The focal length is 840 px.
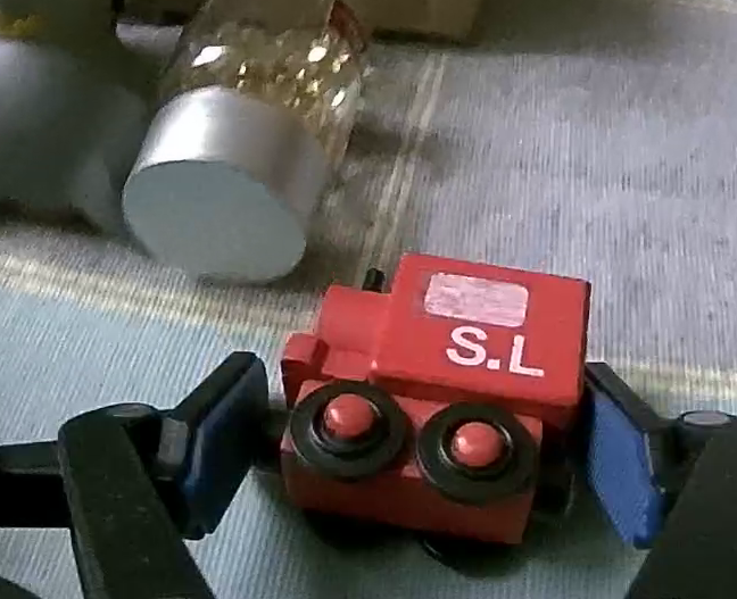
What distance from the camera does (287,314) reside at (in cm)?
18.2

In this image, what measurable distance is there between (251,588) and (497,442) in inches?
2.22

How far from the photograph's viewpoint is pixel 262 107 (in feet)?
0.544

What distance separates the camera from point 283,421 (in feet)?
0.441

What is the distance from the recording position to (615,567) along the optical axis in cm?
14.5

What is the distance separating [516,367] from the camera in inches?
5.00

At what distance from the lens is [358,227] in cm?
19.7

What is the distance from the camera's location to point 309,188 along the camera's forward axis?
0.169 meters

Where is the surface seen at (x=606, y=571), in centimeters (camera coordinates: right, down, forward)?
(4.2, 5.0, 14.5)

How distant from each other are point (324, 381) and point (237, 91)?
0.222 ft

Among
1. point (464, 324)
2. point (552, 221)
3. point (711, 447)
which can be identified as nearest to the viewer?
point (711, 447)

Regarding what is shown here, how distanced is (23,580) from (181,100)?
100mm

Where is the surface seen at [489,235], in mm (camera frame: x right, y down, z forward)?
(28, -15, 195)

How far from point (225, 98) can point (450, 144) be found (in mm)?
70

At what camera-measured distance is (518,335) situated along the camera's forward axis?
5.18 inches

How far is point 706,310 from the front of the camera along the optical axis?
0.179 metres

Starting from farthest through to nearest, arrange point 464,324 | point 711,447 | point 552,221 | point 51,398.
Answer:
point 552,221, point 51,398, point 464,324, point 711,447

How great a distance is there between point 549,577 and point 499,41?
0.159 metres

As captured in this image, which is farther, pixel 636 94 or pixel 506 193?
pixel 636 94

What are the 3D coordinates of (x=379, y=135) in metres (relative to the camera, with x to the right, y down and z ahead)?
(0.003, -0.042, 0.217)

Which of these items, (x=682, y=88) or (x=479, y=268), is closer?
(x=479, y=268)

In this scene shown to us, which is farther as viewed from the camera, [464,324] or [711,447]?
[464,324]

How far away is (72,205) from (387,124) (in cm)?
8.4
